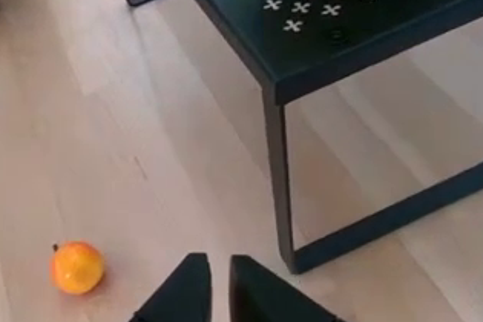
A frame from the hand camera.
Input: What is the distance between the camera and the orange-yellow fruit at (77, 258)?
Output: It's roughly 297 millimetres from the lens.
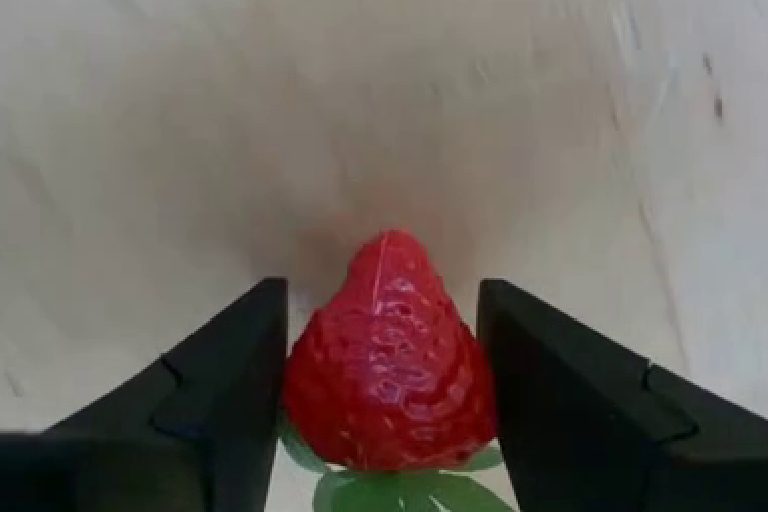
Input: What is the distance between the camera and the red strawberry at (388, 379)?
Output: It's roughly 84 millimetres from the lens.
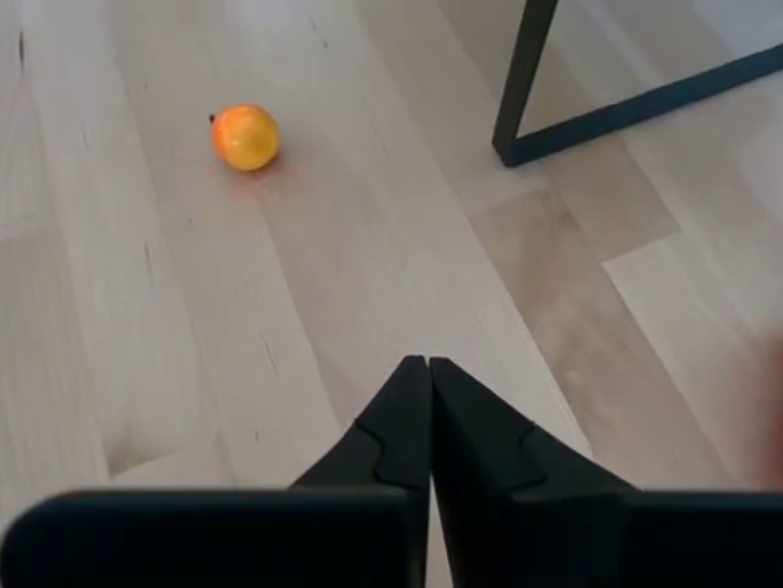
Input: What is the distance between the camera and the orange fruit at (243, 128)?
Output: It's roughly 249 millimetres from the lens.
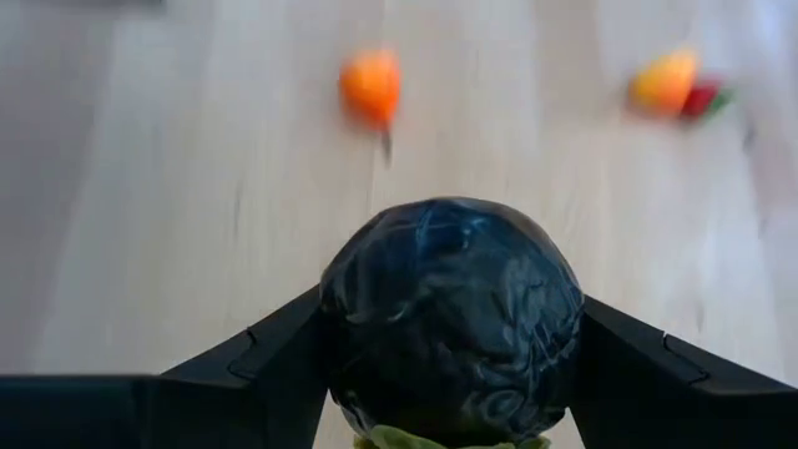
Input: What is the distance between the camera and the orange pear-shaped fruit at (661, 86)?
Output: It's roughly 230 millimetres from the lens.
